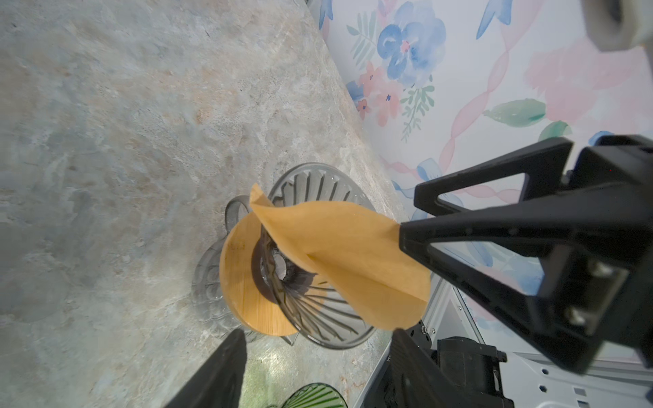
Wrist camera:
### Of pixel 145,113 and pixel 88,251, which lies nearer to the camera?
Pixel 88,251 is closest.

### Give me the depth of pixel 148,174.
24.5 centimeters, roughly.

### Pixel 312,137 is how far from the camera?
I'd say 42.9 centimeters.

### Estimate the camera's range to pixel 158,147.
The depth is 25.9 centimeters.

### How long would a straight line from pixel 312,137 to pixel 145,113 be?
Approximately 25.0 centimeters.

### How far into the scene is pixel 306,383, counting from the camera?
28.4 centimeters or so.

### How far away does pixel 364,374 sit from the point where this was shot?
The camera is 34.3 centimeters from pixel 364,374.

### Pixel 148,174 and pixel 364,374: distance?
Around 37.9 centimeters.

